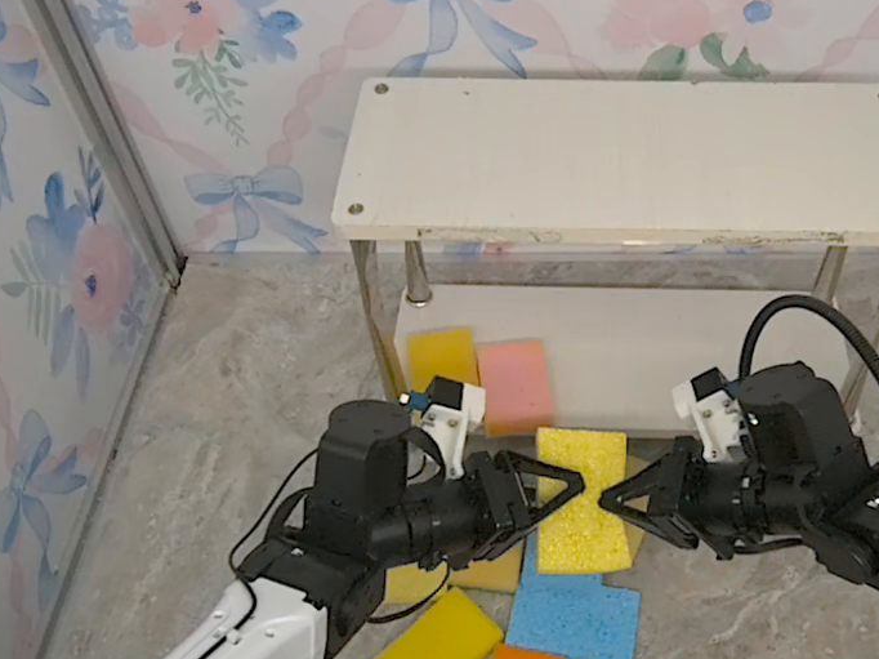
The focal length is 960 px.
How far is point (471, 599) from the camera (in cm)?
92.5
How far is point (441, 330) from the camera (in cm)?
108.1
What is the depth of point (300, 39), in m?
1.032
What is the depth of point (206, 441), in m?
1.059
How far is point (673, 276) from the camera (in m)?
1.218
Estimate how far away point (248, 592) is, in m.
0.584
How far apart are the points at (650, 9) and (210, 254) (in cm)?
65.4
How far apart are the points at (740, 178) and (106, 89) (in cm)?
71.2
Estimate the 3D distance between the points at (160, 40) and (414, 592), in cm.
67.5
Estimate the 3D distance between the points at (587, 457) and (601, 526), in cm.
6.2
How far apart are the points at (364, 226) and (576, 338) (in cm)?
34.7
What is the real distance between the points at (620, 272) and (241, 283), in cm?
48.0
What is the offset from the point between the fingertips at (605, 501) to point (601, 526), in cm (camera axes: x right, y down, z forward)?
-0.4, 1.9, -1.6
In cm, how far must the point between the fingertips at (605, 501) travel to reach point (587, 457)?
4.0
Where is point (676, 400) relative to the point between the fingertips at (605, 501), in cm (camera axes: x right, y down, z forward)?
5.9, -8.5, -0.3
